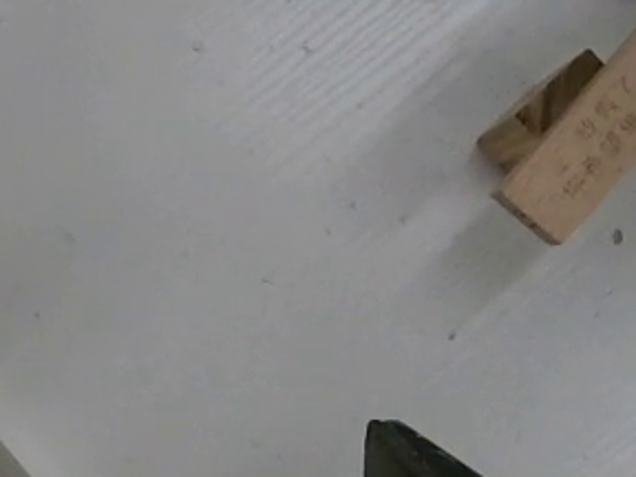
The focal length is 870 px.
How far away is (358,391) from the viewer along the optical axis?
1.105 ft

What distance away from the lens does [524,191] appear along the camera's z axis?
26.8 cm

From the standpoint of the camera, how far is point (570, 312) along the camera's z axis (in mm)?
340

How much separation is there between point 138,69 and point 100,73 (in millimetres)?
15

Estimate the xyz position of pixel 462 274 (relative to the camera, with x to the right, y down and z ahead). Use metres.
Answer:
(0.054, 0.015, 0.339)

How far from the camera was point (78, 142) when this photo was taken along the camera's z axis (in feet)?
1.103

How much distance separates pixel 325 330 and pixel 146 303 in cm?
7.1

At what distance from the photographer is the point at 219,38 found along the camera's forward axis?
1.113 feet

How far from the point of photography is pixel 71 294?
33.5cm

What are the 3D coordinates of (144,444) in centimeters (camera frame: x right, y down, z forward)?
(-6.9, 8.2, 33.4)

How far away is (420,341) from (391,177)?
6.3 centimetres

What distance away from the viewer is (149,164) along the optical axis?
1.105ft

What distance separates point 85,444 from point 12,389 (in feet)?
0.122

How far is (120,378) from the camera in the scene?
0.334m

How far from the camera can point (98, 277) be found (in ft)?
1.100

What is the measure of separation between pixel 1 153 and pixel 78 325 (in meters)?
0.075

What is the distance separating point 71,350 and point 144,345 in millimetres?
30

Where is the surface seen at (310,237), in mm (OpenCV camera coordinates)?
(-4, 0, 338)
